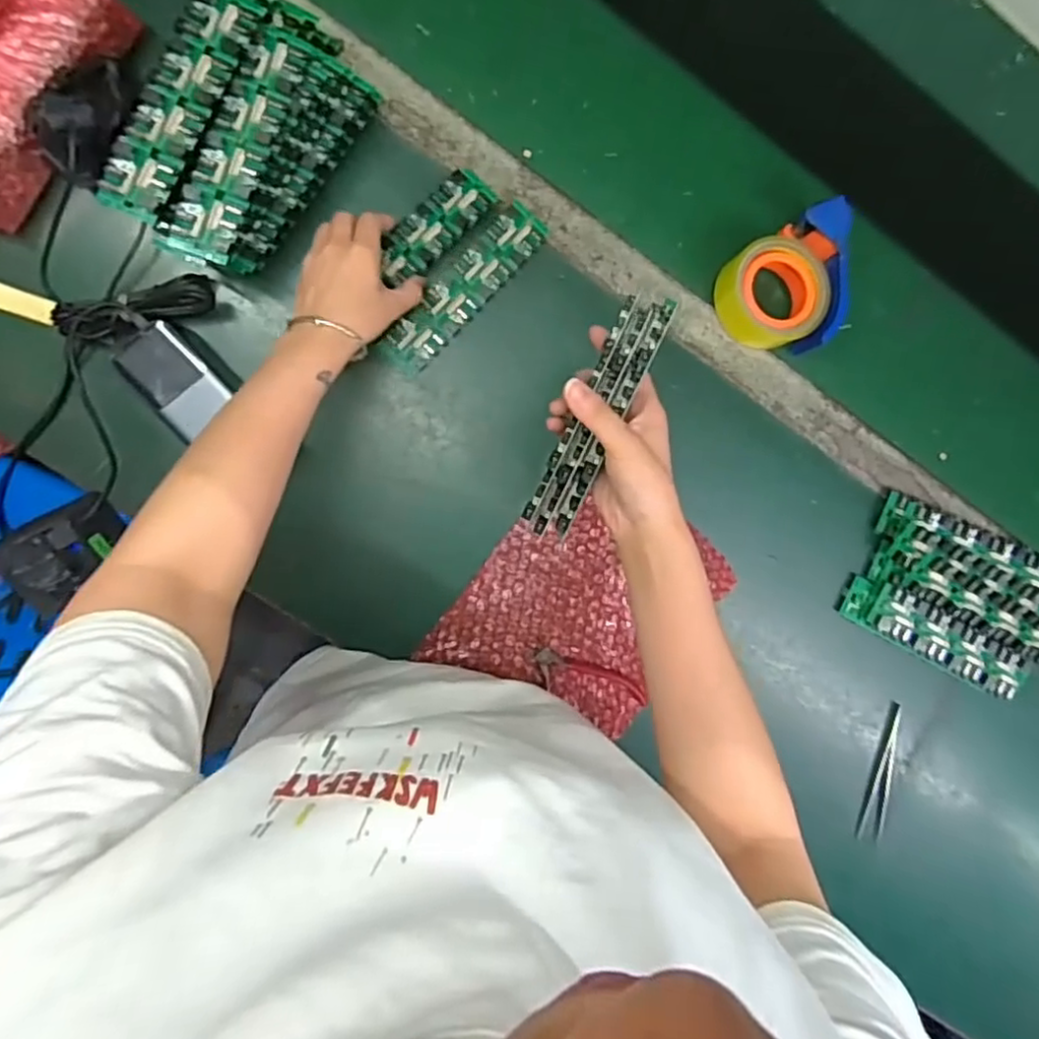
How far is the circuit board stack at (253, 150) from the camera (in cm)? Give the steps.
Opposite edges: (329, 39), (208, 265)
Real size parallel to the image plane: about 20.7 cm
Size in pixels = sqrt((329 - 208)^2 + (265 - 39)^2) = 256 px
Focal length: about 660 px
Depth = focal length * real size / size in pixels = 660 * 20.7 / 256 = 53.4 cm
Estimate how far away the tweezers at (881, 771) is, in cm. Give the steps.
Opposite edges: (898, 703), (866, 836)
Real size parallel to the image plane: about 13.3 cm
Size in pixels = sqrt((898 - 866)^2 + (836 - 703)^2) = 137 px
Depth = focal length * real size / size in pixels = 660 * 13.3 / 137 = 64.1 cm
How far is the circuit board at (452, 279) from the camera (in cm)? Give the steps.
Opposite edges: (531, 214), (391, 360)
Real size parallel to the image plane: about 18.2 cm
Size in pixels = sqrt((531 - 391)^2 + (360 - 214)^2) = 202 px
Depth = focal length * real size / size in pixels = 660 * 18.2 / 202 = 59.5 cm
